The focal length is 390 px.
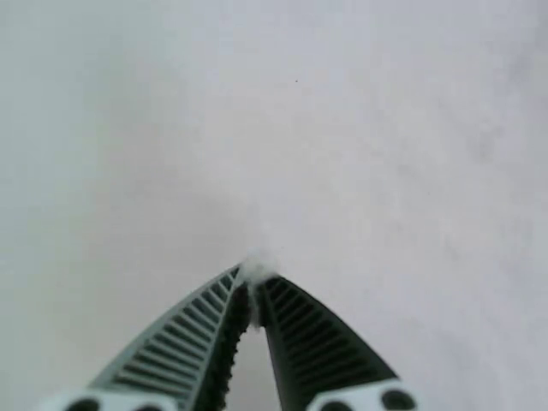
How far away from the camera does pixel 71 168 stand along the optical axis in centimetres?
17.7

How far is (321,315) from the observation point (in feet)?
0.340

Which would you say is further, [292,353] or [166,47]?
[166,47]

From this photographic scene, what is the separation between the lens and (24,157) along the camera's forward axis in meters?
0.182

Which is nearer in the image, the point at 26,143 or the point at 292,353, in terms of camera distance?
the point at 292,353

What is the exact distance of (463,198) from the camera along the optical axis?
0.445ft

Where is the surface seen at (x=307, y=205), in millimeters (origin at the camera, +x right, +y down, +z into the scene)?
(17, 2, 152)

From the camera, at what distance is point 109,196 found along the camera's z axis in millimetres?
175

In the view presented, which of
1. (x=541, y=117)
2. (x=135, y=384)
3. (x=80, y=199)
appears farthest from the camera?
(x=80, y=199)

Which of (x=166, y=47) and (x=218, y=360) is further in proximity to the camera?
(x=166, y=47)

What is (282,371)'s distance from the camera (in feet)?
0.304

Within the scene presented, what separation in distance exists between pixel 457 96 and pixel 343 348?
91 mm

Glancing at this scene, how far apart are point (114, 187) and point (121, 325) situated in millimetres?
68

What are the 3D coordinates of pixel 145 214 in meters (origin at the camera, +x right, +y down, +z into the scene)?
(-0.053, 0.006, 0.172)

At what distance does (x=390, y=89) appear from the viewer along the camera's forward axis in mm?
135

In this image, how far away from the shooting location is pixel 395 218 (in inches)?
5.63

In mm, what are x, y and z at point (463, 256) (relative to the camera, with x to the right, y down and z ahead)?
(71, 20, 140)

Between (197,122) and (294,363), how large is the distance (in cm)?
10.2

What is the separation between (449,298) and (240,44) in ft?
0.403

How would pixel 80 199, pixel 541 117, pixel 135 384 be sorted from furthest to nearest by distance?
pixel 80 199 > pixel 541 117 > pixel 135 384

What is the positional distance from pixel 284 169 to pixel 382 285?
0.058 meters

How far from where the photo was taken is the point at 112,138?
6.62 inches

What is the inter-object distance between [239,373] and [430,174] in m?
0.118
